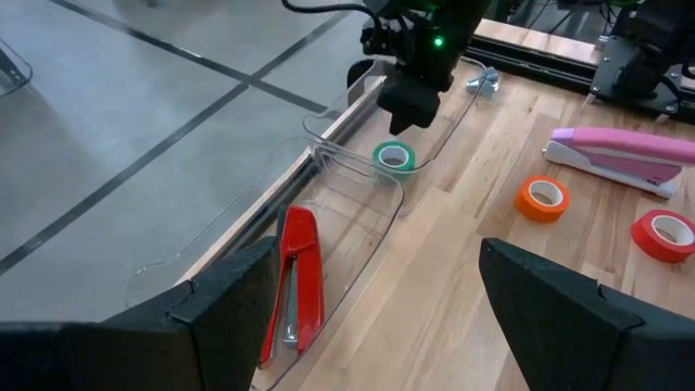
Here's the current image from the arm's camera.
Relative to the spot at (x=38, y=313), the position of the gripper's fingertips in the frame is higher.
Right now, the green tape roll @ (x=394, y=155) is 0.436 meters from the gripper tips.
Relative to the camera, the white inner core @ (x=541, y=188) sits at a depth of 0.472 meters.
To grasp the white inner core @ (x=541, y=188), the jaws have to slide right.
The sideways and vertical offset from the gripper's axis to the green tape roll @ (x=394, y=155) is 0.056 meters right and 0.066 meters down.
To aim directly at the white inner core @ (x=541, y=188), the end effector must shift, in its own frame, down.
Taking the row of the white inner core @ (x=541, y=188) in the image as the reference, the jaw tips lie below it.
